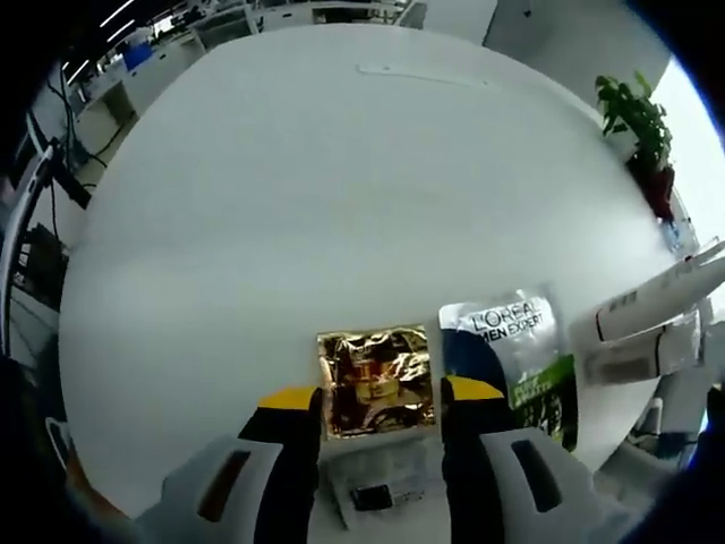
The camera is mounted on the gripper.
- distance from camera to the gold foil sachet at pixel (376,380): 11.0 cm
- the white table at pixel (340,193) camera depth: 17.4 cm
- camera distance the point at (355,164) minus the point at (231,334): 5.7 cm
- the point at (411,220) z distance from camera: 17.0 cm
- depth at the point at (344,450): 11.0 cm
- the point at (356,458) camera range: 10.9 cm
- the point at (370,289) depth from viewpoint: 14.8 cm
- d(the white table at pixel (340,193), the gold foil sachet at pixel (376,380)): 13.2 cm
